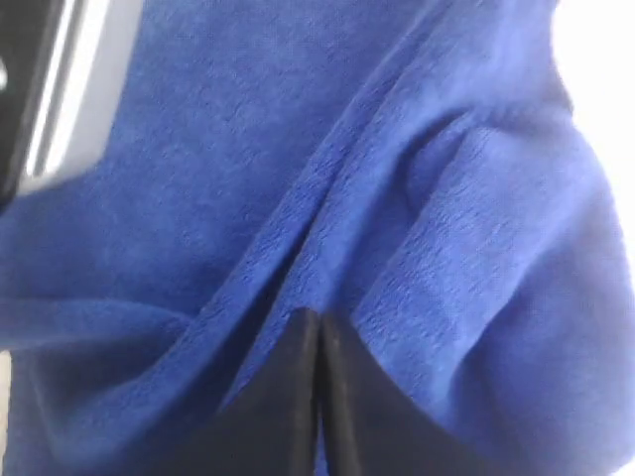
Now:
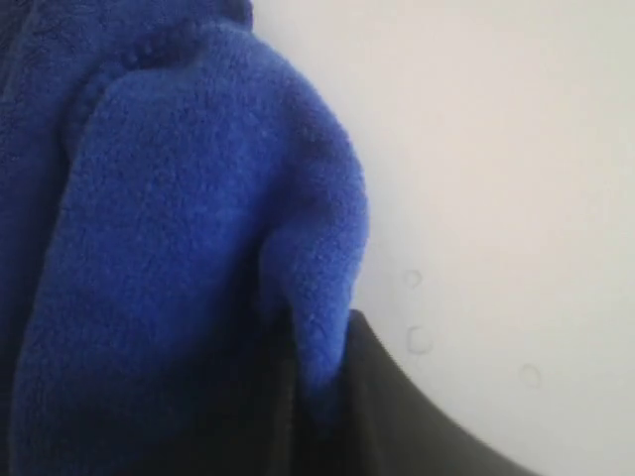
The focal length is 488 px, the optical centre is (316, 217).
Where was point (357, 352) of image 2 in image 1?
on the gripper
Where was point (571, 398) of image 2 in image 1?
out of view
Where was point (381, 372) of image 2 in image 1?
on the gripper
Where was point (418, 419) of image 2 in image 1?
on the gripper
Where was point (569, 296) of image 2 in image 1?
out of view
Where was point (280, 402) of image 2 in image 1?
on the gripper
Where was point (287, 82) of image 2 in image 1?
[596, 184]
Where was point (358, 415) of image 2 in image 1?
on the gripper
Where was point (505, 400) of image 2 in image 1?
out of view
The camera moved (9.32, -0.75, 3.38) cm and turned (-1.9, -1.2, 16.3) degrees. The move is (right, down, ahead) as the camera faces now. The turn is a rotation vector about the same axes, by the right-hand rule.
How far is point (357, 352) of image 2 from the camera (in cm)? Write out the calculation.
Match in image 1: it moves with the camera, so can't triangulate
Depth ≈ 9.3 cm
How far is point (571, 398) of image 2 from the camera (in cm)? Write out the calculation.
Match in image 1: out of view, so can't triangulate
Depth ≈ 13.3 cm
